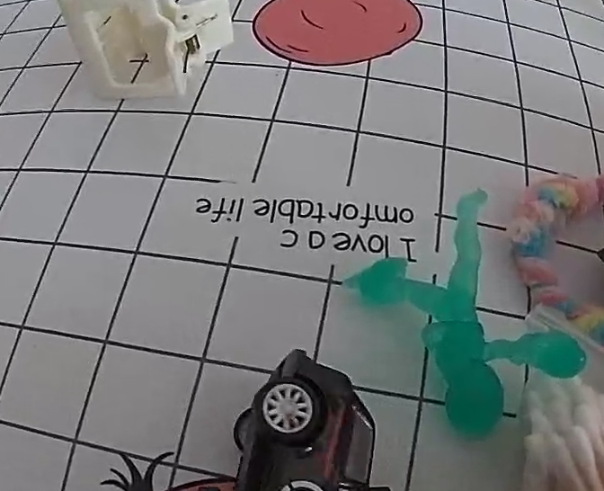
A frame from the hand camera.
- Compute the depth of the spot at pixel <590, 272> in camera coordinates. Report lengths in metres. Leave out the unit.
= 0.153
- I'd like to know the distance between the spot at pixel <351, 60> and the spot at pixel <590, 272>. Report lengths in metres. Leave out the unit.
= 0.112
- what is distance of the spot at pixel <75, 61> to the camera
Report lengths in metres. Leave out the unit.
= 0.195
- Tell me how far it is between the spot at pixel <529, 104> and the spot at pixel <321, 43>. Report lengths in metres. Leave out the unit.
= 0.082
